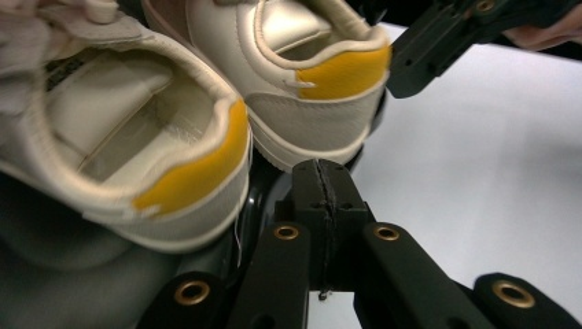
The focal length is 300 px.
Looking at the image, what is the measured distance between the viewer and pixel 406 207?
258mm

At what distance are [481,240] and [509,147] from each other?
4.40 inches

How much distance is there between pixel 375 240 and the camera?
6.8 centimetres

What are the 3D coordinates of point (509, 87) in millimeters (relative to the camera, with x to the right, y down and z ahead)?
(250, -89, 338)

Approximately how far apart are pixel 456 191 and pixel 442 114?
0.097 metres

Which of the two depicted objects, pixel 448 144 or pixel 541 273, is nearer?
pixel 541 273

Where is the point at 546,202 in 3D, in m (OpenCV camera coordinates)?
(0.218, 0.032, 0.251)

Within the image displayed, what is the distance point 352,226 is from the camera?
0.254ft

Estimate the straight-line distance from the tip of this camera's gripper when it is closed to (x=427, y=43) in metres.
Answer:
0.082

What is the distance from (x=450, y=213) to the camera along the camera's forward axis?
0.252m

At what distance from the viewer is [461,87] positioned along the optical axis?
34.4 centimetres

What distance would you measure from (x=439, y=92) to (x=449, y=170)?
0.112m

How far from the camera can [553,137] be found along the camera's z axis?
0.292 meters

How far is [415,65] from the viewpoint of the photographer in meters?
0.133

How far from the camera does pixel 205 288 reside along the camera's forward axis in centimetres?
5.5

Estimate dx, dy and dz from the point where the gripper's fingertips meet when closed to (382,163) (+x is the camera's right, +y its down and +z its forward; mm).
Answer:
(78, -8, 173)

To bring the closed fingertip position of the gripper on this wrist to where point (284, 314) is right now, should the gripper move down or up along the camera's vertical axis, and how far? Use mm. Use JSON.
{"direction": "down", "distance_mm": 17}

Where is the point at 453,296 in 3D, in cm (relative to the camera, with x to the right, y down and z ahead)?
(2.8, 2.3, 5.1)

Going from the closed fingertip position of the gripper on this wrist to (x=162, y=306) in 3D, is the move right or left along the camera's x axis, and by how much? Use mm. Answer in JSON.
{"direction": "left", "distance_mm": 32}

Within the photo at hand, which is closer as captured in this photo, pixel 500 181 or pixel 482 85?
pixel 500 181

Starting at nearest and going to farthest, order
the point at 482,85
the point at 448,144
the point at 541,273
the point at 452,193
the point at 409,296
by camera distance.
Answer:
1. the point at 409,296
2. the point at 541,273
3. the point at 452,193
4. the point at 448,144
5. the point at 482,85

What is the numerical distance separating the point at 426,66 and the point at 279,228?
110 mm

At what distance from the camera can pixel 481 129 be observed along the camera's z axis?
0.998 ft

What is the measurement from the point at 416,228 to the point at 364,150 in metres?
0.091

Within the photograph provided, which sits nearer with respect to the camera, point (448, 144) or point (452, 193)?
point (452, 193)

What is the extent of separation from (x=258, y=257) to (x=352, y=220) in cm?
2.8

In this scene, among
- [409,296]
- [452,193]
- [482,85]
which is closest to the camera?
[409,296]
